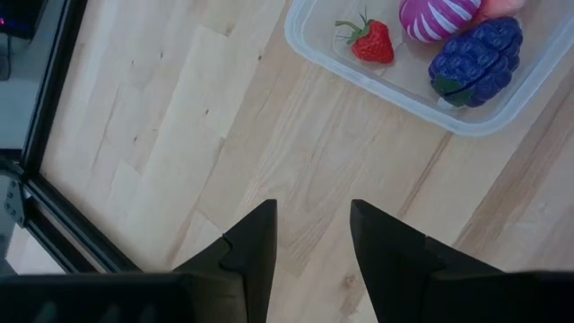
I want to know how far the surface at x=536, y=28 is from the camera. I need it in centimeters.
around 20.6 cm

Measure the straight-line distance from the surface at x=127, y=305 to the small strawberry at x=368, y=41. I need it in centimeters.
around 23.8 cm

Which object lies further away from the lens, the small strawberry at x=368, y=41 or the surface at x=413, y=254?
the small strawberry at x=368, y=41

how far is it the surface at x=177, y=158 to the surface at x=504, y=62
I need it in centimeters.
around 31.9 cm

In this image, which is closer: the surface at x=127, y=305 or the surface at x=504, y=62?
the surface at x=127, y=305

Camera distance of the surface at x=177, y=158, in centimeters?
around 34.4 cm

